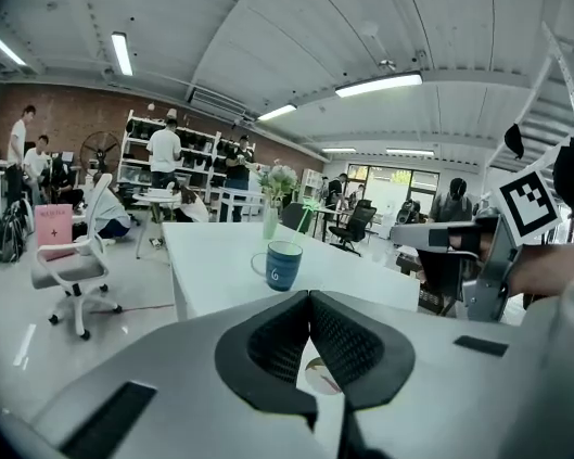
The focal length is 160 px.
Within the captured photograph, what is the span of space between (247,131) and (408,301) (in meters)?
6.01

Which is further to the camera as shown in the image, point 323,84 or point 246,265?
point 323,84

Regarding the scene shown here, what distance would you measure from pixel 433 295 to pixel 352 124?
4813 mm

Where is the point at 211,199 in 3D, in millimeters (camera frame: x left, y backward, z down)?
(2290, -4723, -872)

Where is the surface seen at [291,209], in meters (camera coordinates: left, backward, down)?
(-0.066, -2.578, -0.308)

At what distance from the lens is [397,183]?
183.91 inches

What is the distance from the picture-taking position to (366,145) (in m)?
4.83

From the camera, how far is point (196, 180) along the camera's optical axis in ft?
14.51

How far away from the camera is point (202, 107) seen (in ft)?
12.81

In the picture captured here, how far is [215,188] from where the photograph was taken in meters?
4.64

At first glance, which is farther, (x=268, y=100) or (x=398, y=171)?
(x=398, y=171)

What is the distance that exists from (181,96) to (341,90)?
441.7cm

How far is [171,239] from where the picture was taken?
589 millimetres

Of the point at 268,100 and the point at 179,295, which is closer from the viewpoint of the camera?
the point at 179,295

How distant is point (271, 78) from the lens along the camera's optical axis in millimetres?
2702

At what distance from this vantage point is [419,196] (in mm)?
4440

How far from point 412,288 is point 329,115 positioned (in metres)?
4.92

